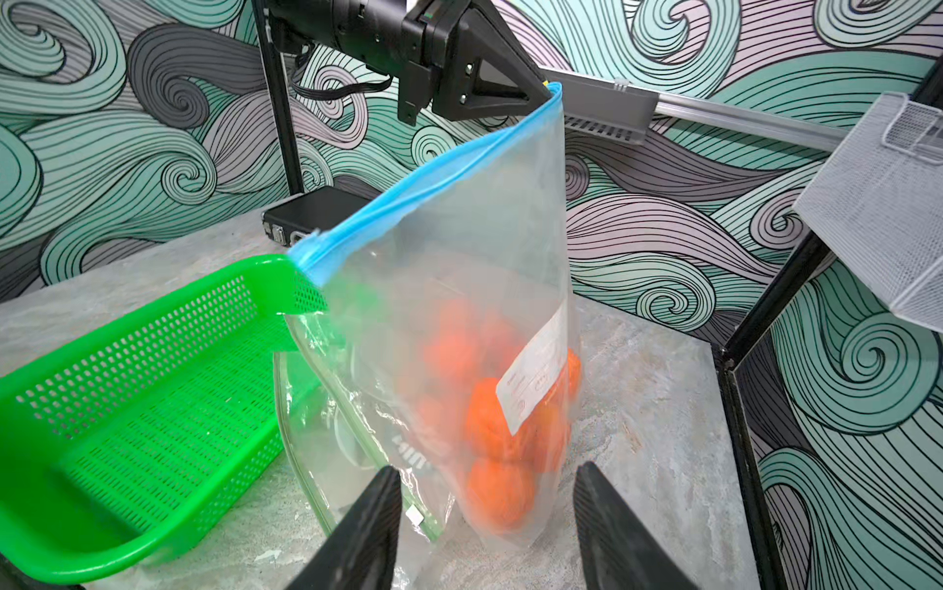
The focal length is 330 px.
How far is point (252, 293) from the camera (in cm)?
53.5
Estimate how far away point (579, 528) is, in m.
0.092
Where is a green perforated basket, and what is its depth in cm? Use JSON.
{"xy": [152, 358], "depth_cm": 42.7}
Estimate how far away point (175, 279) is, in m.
0.593
